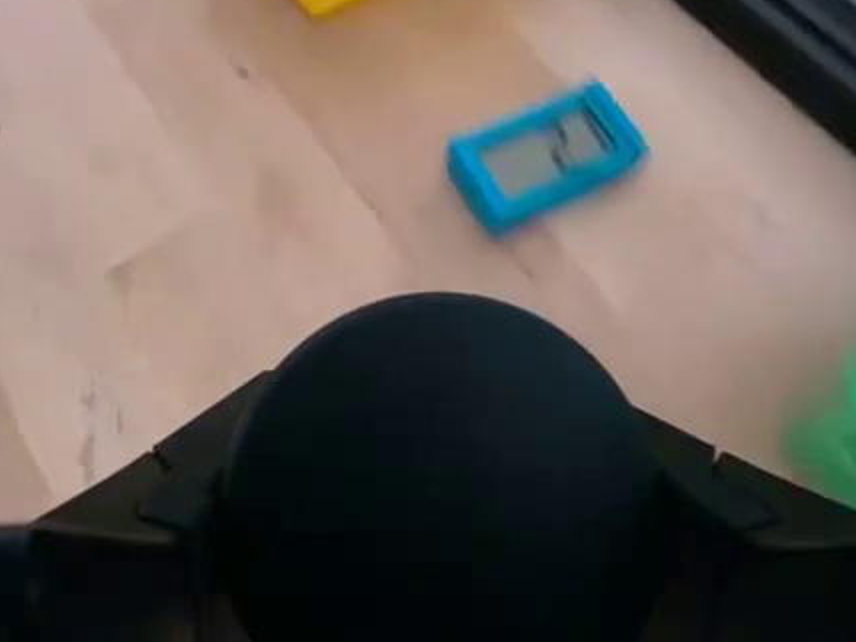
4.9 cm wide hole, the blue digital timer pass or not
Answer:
Yes.
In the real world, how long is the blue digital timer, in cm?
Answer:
I'd guess 6 cm.
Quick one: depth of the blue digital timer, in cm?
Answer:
I'd estimate 23 cm.
